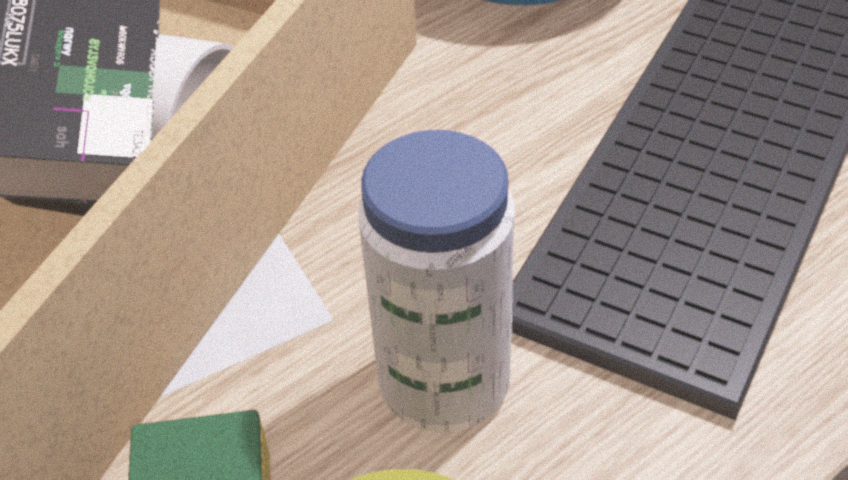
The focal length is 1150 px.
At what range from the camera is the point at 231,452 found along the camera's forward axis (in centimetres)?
50.8

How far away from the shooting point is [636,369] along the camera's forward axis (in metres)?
0.560

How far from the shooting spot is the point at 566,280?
1.959 feet

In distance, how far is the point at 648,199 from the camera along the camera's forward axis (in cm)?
63.0

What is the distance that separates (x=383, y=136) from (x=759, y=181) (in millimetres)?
222

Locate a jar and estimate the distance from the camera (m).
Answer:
[439,276], 0.463 m

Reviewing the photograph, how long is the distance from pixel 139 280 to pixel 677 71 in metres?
0.359

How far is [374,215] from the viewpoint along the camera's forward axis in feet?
1.499

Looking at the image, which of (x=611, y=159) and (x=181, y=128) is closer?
(x=181, y=128)

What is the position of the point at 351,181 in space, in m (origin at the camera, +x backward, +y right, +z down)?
(-0.673, -0.043, -0.034)

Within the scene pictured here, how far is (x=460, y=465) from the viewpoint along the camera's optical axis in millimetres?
542

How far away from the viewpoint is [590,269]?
1.971 ft

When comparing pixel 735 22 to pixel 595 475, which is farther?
pixel 735 22

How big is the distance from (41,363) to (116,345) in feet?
0.172

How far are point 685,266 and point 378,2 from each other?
24.0cm

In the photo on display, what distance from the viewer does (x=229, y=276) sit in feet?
1.987

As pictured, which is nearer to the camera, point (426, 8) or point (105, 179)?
point (105, 179)

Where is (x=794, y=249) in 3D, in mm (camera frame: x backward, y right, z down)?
(-605, 196, 5)
